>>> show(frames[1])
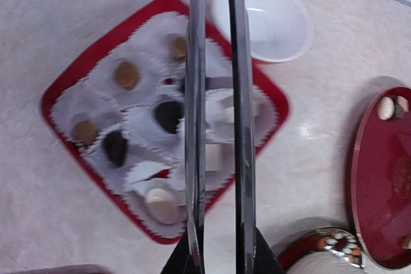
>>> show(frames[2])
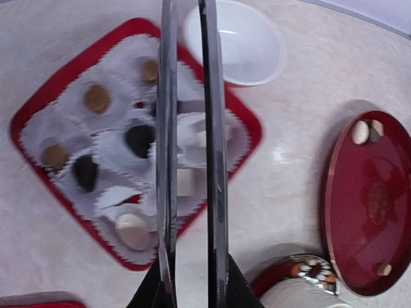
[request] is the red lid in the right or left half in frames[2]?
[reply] right
